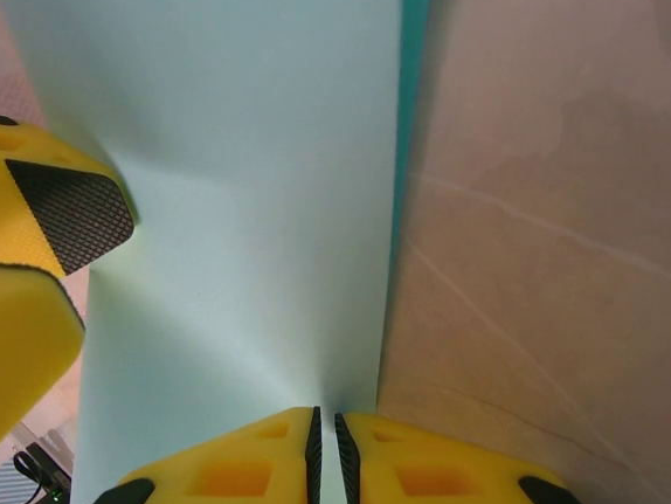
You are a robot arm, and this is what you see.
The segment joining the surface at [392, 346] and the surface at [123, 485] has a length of 0.04 m.
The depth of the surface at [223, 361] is 0.11 m.
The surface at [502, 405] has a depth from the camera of 0.06 m.
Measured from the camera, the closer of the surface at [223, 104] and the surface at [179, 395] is the surface at [223, 104].
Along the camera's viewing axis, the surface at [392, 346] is 0.07 m out.
